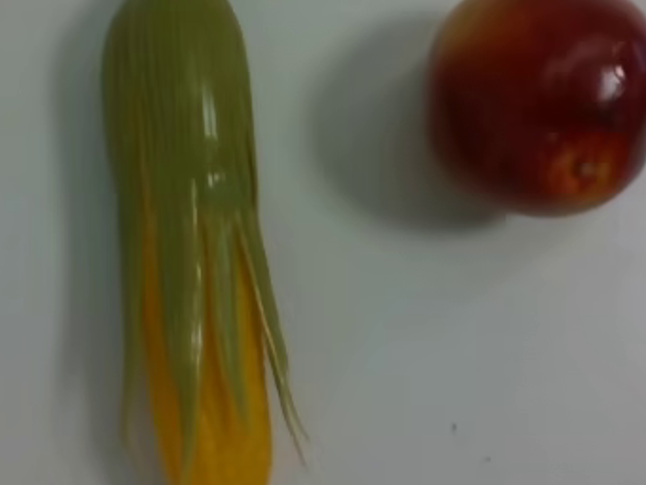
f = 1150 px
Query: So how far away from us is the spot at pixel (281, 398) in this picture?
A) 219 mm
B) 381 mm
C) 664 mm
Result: B
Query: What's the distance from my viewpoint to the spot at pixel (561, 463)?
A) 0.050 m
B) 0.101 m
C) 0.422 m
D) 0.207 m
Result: C
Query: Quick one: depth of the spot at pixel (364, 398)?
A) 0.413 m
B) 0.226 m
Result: A
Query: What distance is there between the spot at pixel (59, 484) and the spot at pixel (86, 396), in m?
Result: 0.030 m
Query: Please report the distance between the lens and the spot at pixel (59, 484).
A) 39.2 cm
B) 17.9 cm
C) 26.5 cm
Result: A
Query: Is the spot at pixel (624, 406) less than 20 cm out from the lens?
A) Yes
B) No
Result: B
